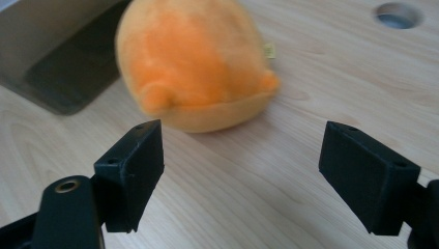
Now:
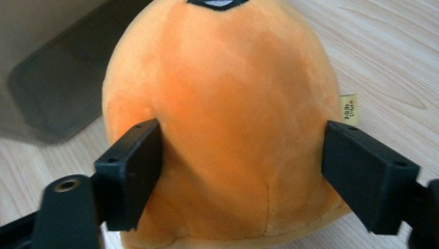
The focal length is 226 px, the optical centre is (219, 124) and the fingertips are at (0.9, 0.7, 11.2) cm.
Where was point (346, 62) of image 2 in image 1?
[274, 35]
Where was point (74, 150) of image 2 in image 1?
[88, 117]
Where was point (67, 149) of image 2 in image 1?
[83, 117]
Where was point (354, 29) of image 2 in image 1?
[277, 14]
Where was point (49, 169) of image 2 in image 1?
[70, 132]
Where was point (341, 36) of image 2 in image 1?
[268, 20]
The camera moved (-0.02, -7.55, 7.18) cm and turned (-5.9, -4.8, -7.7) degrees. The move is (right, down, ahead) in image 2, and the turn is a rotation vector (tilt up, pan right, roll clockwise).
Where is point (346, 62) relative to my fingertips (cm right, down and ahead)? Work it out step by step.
In image 1: (274, 35)
Lens distortion: small
Without the rotation = (274, 35) rotated by (5.9, 4.8, 7.7) degrees = (312, 14)
Disparity in y = 14 - 62 = -48 px
Pixels from centre = 14 - 124 = -110 px
Depth = (focal length * move down - pixels from centre * move ahead) / disparity = (226 * (-7.55) - (-110) * 7.18) / (-48) = (-1706.3 - (-789.8)) / (-48) = -916.5 / (-48) = 19.1 cm
Right of the camera = (x - centre x) * depth / focal length = (346 - 219) * 19.1 / 226 = 10.7 cm
Down from the camera = (y - centre y) * depth / focal length = (62 - 124) * 19.1 / 226 = -5.2 cm
Offset = (right, down, depth) - fingertips = (10.7, -5.2, 19.1) - (0.9, 0.7, 11.2) = (9.8, -5.9, 7.9) cm
Between the fingers? no
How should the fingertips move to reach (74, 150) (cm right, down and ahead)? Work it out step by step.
In image 1: (88, 117)
Lens distortion: small
Without the rotation = (88, 117) rotated by (5.9, 4.8, 7.7) degrees = (114, 79)
Disparity in y = 79 - 150 = -71 px
Pixels from centre = 79 - 124 = -45 px
Depth = (focal length * move down - pixels from centre * move ahead) / disparity = (226 * (-7.55) - (-45) * 7.18) / (-71) = (-1706.3 - (-323.1)) / (-71) = -1383.2 / (-71) = 19.5 cm
Right of the camera = (x - centre x) * depth / focal length = (74 - 219) * 19.5 / 226 = -12.5 cm
Down from the camera = (y - centre y) * depth / focal length = (150 - 124) * 19.5 / 226 = 2.2 cm
Offset = (right, down, depth) - fingertips = (-12.5, 2.2, 19.5) - (0.9, 0.7, 11.2) = (-13.4, 1.5, 8.3) cm
Between the fingers? no
